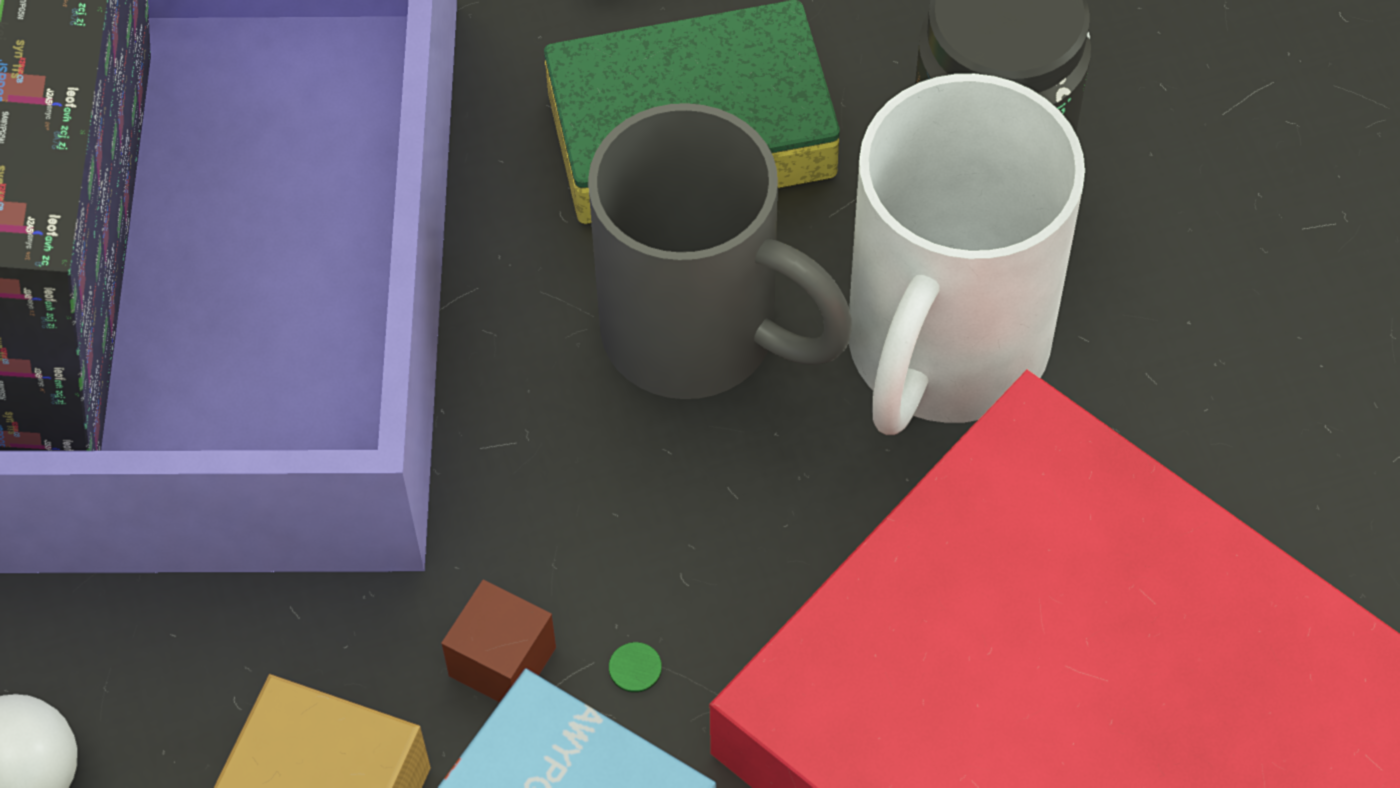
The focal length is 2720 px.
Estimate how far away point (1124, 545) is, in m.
0.941
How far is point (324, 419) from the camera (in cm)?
101.7
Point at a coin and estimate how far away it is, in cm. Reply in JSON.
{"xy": [635, 667], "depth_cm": 96.6}
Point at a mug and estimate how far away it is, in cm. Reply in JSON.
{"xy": [703, 295], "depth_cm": 96.2}
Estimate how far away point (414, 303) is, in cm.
96.2
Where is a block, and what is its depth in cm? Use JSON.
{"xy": [497, 641], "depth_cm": 94.3}
